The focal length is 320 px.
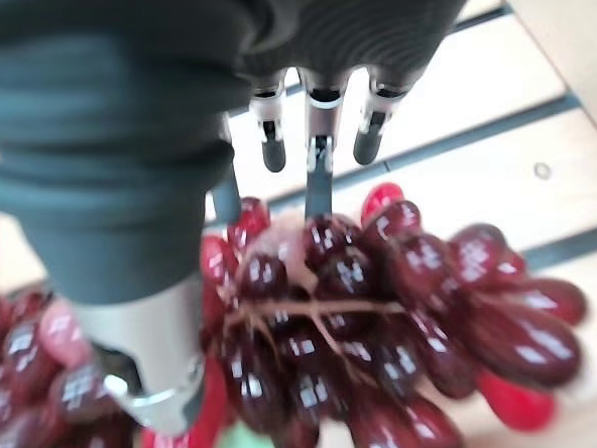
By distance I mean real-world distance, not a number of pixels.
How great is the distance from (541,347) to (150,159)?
10.5 centimetres

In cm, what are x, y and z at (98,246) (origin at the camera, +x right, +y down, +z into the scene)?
(-3.4, 0.4, 5.2)

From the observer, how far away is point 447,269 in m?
0.112

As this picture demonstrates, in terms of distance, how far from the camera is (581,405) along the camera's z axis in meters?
0.159

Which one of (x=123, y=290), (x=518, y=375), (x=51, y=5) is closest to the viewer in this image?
(x=51, y=5)

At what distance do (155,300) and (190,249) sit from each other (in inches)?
0.48

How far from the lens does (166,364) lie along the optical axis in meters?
0.071

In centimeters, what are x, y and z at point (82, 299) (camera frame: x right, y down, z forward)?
(-4.1, 1.4, 5.8)

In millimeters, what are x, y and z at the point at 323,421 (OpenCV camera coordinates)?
(8, 65, 103)

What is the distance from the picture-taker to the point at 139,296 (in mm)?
60

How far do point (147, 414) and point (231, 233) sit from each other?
0.333 feet

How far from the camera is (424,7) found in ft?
0.216

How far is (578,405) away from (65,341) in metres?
0.231

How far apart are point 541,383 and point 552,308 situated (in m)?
0.035

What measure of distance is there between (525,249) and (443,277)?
0.380ft

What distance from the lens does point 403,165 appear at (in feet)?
0.726

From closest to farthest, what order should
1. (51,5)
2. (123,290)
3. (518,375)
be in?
(51,5), (123,290), (518,375)

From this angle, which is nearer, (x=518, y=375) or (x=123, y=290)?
(x=123, y=290)

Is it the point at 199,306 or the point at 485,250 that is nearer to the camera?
the point at 199,306

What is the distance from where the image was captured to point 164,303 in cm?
6.3

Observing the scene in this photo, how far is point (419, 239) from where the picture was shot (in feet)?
0.374

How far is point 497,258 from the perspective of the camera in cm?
12.3

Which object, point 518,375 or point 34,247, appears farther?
point 518,375
